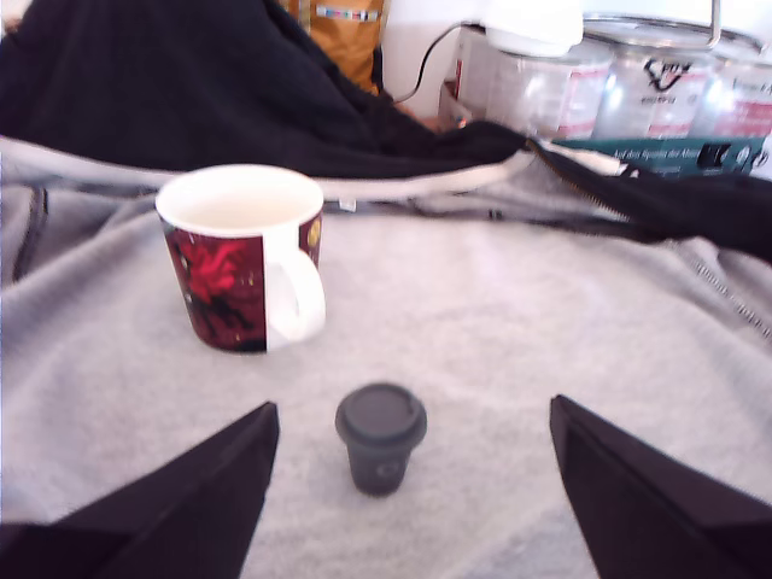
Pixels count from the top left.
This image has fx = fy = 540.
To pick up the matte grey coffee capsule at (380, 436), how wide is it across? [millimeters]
about 35 mm
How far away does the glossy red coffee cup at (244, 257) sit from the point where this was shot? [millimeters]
about 245 mm
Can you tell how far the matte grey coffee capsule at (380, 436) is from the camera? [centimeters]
about 21.3 cm
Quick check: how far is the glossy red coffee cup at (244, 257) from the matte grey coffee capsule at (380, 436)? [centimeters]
about 10.0 cm
